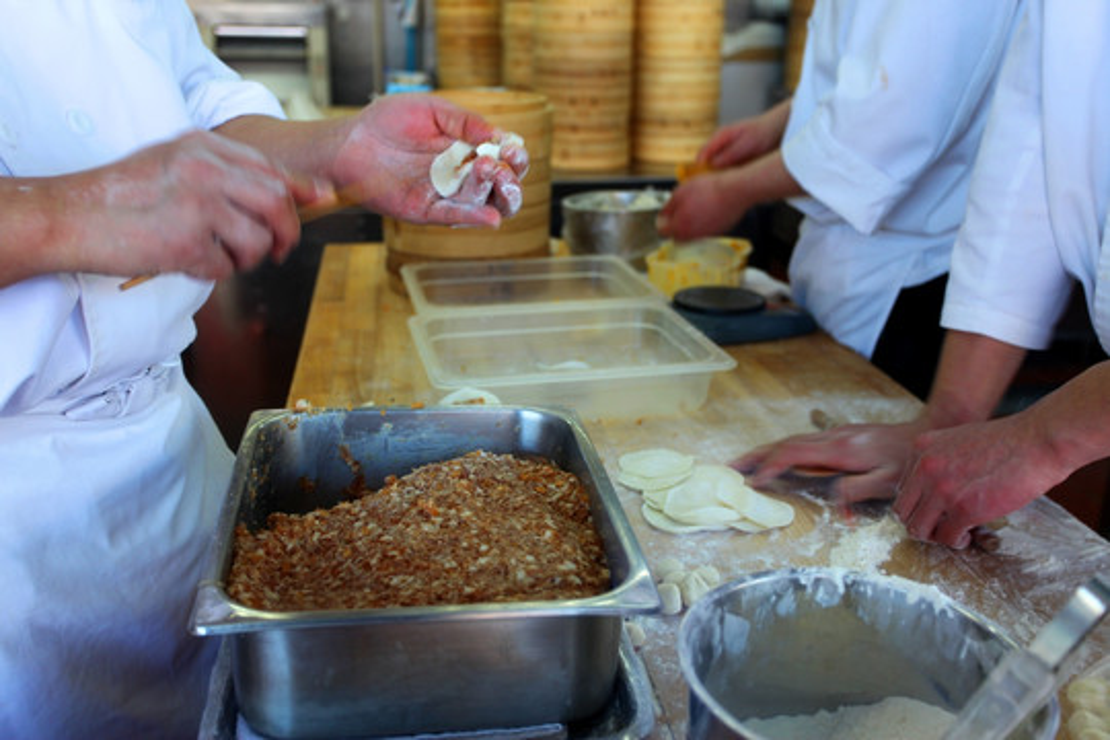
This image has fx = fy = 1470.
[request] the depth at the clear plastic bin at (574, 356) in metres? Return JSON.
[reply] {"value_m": 1.70}
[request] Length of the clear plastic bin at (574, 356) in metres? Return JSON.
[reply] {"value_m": 0.37}
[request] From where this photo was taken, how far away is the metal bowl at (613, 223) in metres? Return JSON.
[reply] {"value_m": 2.05}
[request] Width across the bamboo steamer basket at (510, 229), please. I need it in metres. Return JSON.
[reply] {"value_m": 0.24}
